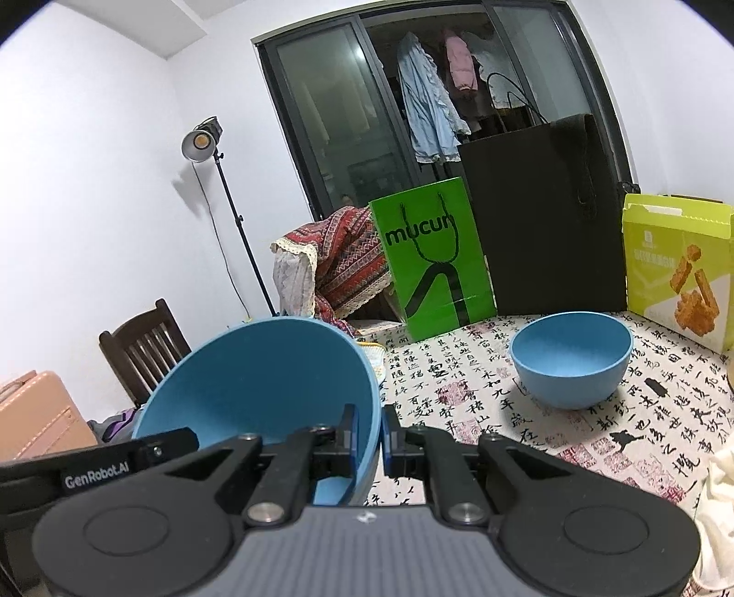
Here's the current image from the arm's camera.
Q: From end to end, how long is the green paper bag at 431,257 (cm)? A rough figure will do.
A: 28 cm
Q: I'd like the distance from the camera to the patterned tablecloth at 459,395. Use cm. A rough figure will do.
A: 45 cm
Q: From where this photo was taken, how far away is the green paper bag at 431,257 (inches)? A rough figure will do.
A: 24 in
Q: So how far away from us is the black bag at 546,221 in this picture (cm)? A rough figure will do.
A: 50 cm
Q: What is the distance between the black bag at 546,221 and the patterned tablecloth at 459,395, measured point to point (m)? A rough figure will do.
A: 0.33 m
